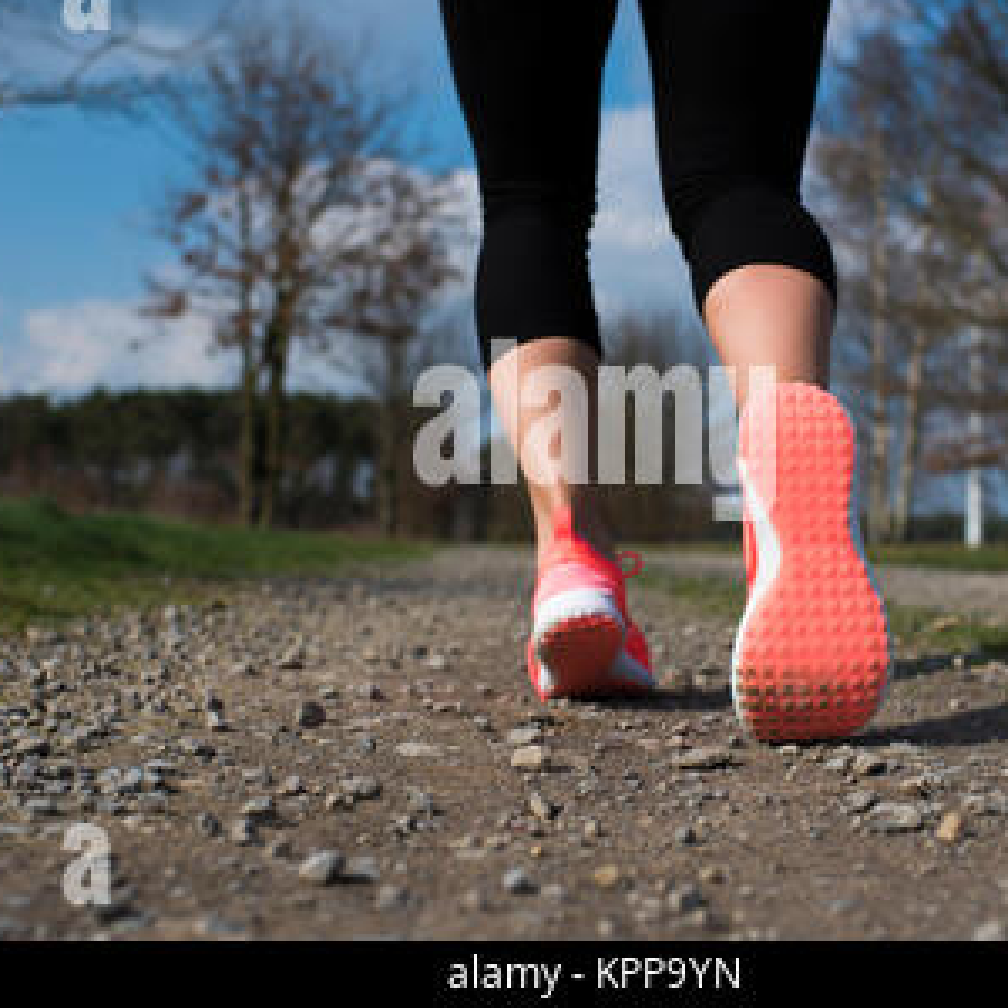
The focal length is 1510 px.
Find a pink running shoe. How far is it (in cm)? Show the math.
Location: (804, 576)
Opposite edges: (794, 384), (814, 737)
Size in the image = √((814 - 794)² + (737 - 384)²) = 354 px
Physical size ≈ 25.0 cm
Depth = focal length · physical size / size in the image = 1510 · 25.0 / 354 = 106.6 cm
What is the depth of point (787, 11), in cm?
110.1
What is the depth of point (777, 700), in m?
1.071
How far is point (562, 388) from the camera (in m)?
1.116
